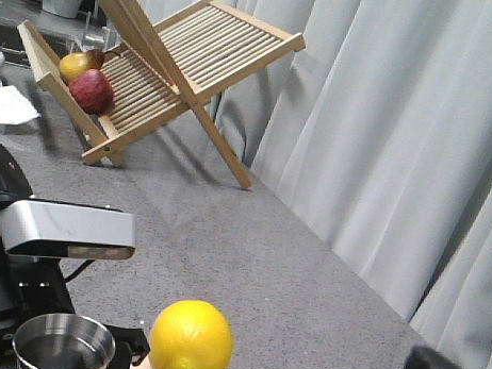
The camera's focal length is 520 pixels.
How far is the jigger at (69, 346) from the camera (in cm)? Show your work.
Actual size ≈ 5.1 cm
Endpoints: (12, 344), (114, 349)
Size in pixels = √((114 - 12)² + (349 - 344)²) = 102 px
Depth = focal length · actual size / size in pixels = 520 · 5.1 / 102 = 26.0 cm
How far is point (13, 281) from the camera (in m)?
0.296
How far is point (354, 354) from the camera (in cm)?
57.3
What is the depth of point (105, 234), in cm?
27.3
